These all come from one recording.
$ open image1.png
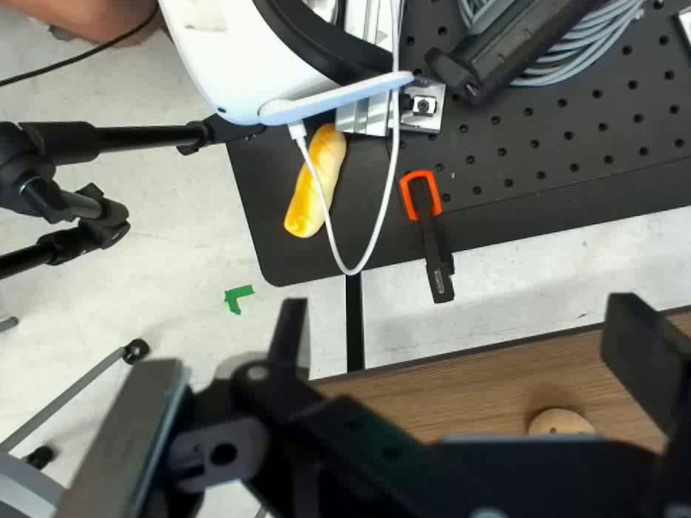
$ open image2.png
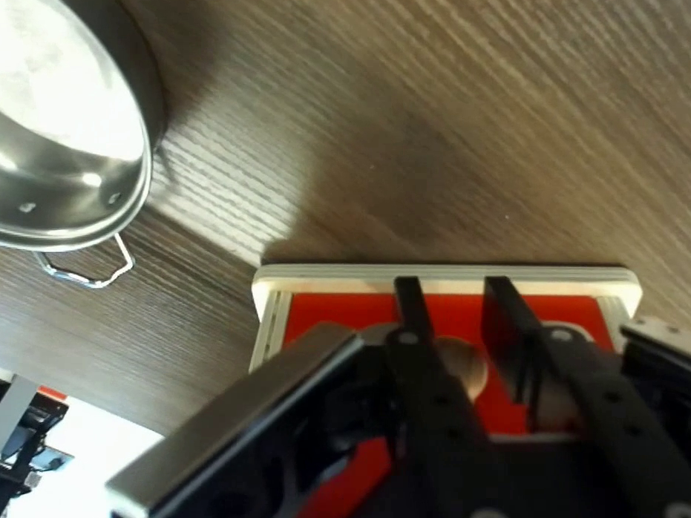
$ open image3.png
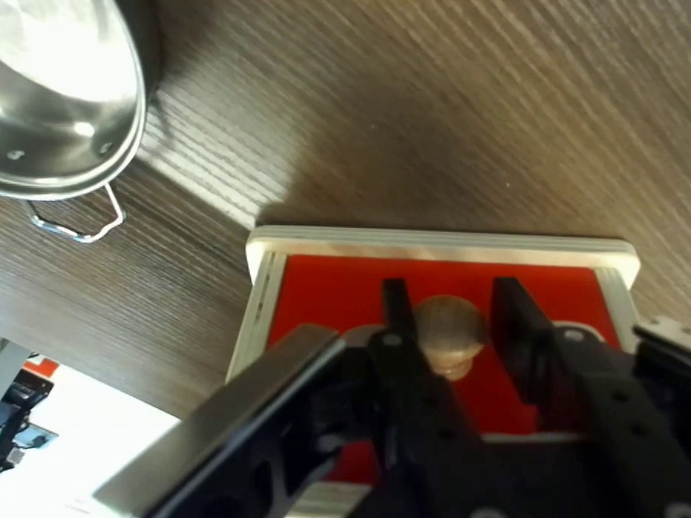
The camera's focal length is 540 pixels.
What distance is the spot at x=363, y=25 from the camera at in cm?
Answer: 15.9 centimeters
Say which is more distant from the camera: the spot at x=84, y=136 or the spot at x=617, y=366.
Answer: the spot at x=84, y=136
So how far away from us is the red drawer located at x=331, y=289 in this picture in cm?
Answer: 20.0 centimeters
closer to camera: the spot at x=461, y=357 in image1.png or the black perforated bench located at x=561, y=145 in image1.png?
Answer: the black perforated bench located at x=561, y=145 in image1.png
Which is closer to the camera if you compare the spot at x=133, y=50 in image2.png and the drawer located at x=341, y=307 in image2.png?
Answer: the spot at x=133, y=50 in image2.png
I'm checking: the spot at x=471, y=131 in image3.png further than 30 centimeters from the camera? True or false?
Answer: false
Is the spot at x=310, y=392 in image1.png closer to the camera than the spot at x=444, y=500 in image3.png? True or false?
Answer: false
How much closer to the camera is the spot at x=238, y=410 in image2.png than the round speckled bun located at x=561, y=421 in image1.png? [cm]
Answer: 37.7 centimeters
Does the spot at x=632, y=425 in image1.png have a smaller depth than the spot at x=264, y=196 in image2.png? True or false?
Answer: false
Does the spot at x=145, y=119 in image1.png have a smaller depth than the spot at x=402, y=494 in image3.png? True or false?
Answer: false
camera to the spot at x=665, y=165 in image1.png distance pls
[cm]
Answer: 42.5 centimeters
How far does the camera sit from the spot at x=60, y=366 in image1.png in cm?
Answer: 160.1 centimeters
